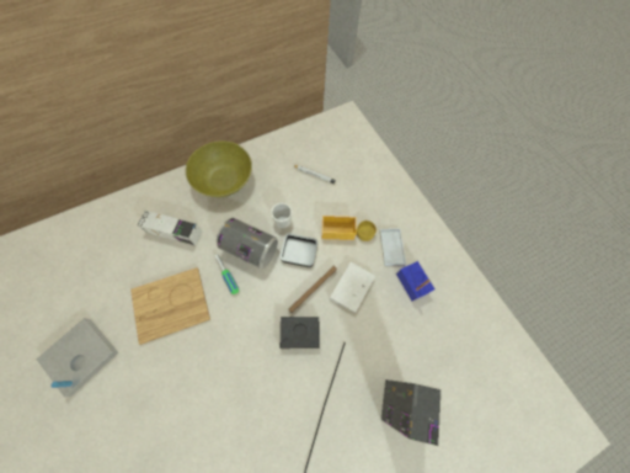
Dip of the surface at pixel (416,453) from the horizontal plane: 0°
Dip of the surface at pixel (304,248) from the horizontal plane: 1°
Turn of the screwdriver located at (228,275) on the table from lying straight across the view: 58°
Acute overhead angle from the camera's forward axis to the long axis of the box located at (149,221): 78°
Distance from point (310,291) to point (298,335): 91 millimetres
